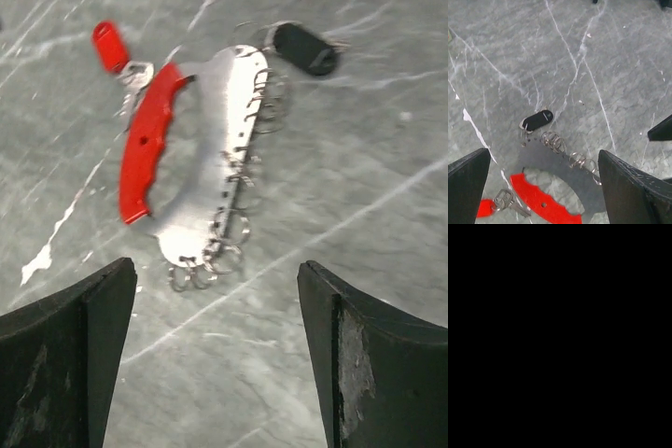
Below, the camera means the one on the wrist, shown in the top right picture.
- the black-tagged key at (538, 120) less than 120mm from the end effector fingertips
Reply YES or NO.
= NO
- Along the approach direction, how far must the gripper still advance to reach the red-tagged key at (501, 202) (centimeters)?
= 2.3
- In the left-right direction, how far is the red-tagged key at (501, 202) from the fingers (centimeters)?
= 6.8 to the left
